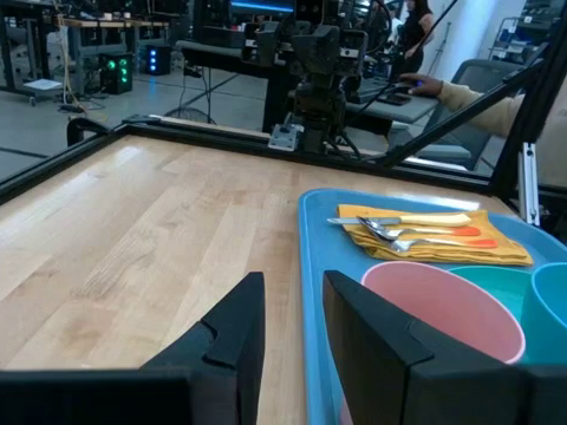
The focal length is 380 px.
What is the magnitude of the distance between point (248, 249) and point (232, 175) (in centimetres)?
23.0

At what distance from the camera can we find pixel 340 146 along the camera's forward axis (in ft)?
2.604

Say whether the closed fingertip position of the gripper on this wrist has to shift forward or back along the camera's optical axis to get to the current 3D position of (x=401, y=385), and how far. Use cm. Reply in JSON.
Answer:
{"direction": "back", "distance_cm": 4.7}

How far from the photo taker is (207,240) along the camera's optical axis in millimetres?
436

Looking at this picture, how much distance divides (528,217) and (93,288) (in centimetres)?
61.9

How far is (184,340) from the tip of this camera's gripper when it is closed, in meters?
0.048

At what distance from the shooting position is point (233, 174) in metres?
0.633

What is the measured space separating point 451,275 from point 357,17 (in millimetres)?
511

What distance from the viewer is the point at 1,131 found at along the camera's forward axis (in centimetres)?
282.3

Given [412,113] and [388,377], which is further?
[412,113]

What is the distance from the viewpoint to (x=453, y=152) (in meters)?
1.361

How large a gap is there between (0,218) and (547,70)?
793mm

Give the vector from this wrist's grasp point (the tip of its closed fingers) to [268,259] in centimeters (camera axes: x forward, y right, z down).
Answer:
(31.4, -1.9, 3.1)

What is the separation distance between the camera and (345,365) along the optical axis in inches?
3.47

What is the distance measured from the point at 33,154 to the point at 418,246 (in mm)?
2827

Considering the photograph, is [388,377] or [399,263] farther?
[399,263]

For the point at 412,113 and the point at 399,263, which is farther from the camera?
the point at 412,113

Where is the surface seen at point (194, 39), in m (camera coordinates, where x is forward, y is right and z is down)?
(1.133, -0.269, -0.520)

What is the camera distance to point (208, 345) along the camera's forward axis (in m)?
0.065

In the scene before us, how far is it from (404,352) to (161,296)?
1.013ft

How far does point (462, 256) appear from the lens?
463 millimetres

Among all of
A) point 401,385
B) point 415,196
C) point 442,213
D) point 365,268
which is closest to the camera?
point 401,385

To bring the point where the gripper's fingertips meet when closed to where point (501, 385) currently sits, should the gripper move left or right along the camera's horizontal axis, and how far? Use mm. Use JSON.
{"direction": "right", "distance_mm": 21}

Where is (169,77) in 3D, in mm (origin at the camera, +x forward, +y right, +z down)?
(4898, -1491, -1765)

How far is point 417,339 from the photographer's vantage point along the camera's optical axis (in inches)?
2.69

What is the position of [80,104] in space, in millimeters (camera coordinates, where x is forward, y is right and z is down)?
(3602, -1986, -1061)

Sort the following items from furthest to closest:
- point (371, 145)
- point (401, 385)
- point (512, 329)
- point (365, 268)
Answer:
point (371, 145), point (365, 268), point (512, 329), point (401, 385)
